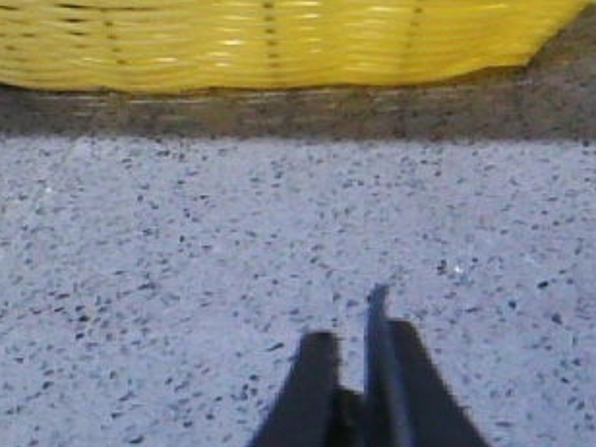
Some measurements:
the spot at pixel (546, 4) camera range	24.0 cm.
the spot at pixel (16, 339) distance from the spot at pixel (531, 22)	15.1 cm.
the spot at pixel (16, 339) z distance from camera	22.3 cm.
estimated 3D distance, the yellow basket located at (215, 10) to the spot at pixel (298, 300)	8.4 cm.
